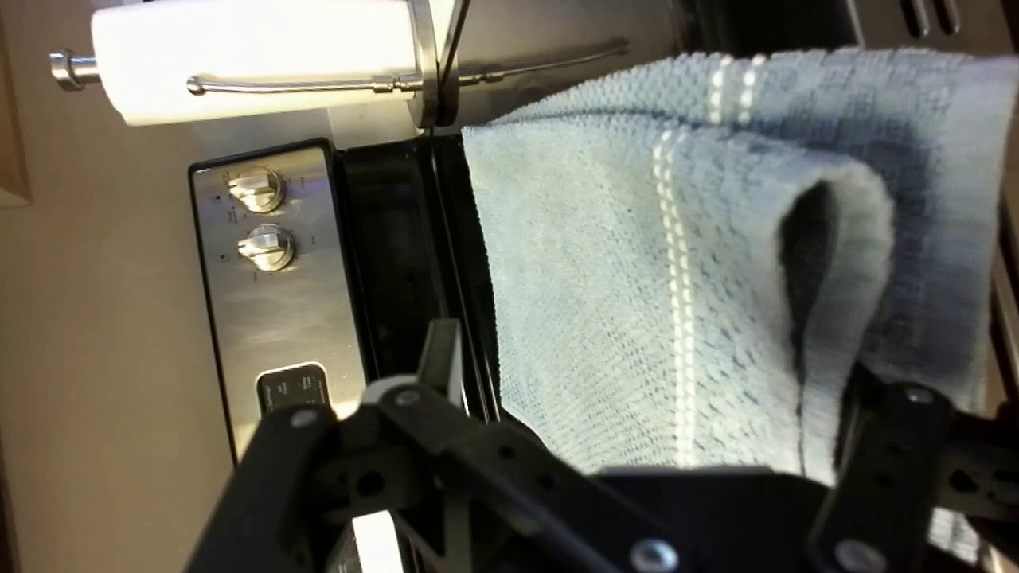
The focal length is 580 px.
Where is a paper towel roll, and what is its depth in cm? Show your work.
Pixel: (168, 40)
Endpoints: (99, 67), (412, 38)
Size in pixels = √((412 - 99)² + (67 - 38)²) = 314 px
Actual size ≈ 28.0 cm
Depth = focal length × actual size / size in pixels = 580 × 28.0 / 314 = 51.7 cm
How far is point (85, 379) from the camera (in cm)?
68.0
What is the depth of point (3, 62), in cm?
69.5
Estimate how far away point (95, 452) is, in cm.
67.3
